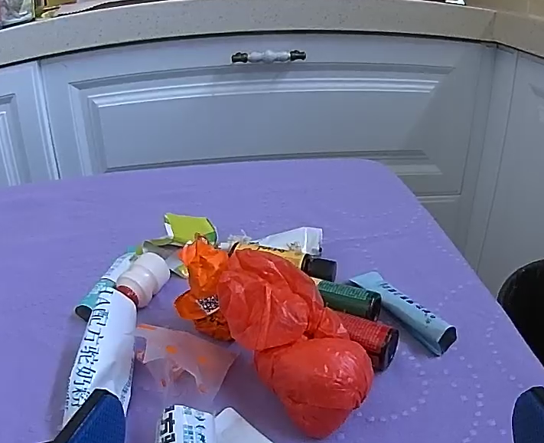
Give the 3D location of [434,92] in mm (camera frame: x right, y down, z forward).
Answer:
(287, -237, 792)

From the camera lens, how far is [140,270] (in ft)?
0.963

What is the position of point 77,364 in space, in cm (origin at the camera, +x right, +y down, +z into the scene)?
(-9.5, 6.6, 20.7)

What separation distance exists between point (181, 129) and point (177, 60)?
0.394 feet

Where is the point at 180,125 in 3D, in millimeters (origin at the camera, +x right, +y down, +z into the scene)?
(-157, -164, 784)

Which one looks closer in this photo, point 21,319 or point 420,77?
point 21,319

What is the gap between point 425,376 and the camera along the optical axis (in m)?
0.231

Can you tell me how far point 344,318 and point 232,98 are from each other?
0.594 m

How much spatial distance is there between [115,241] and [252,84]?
1.538 feet

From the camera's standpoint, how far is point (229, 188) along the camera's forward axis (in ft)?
1.495

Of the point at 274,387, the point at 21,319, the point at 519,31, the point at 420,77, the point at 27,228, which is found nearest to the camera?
the point at 274,387

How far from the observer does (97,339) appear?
21.8 cm

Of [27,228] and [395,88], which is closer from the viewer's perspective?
[27,228]

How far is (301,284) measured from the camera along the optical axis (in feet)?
0.740

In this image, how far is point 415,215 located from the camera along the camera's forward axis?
395 millimetres

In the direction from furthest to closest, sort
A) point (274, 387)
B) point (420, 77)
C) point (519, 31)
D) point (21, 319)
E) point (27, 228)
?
point (420, 77), point (519, 31), point (27, 228), point (21, 319), point (274, 387)

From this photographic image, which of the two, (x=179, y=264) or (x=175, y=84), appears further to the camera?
(x=175, y=84)

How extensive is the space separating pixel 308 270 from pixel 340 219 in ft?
0.337

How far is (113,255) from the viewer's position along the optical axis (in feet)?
1.162

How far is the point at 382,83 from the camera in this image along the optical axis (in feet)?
2.556

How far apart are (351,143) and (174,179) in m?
0.437

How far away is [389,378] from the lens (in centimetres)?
23.3

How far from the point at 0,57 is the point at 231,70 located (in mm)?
401
